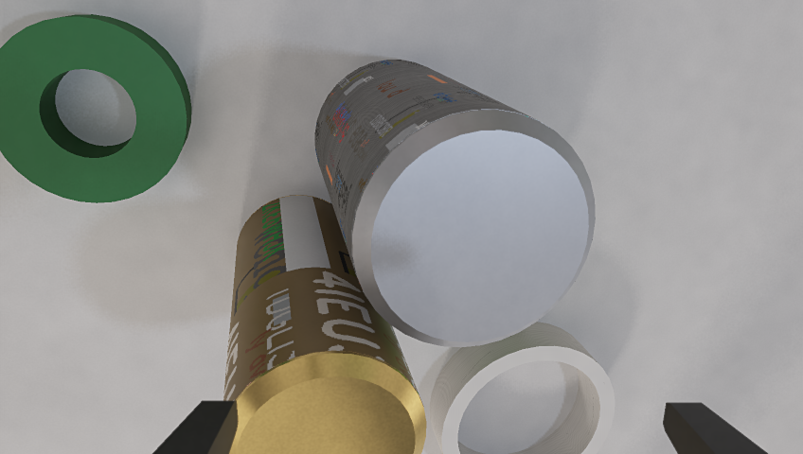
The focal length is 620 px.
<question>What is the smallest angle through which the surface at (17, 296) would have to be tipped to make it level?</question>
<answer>about 0 deg</answer>
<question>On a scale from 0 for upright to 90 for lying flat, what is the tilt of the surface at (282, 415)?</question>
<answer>about 90 deg</answer>
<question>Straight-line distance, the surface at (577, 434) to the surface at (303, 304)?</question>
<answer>about 22 centimeters</answer>
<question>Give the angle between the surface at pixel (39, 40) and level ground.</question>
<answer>about 0 deg</answer>
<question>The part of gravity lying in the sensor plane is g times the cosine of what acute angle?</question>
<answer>about 66 deg</answer>
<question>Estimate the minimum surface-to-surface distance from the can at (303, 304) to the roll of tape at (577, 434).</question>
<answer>about 7 centimeters</answer>
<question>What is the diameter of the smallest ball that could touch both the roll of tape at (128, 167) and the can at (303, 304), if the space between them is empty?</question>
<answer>about 4 centimeters</answer>
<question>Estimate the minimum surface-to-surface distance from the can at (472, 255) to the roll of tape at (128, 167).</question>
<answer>about 5 centimeters</answer>
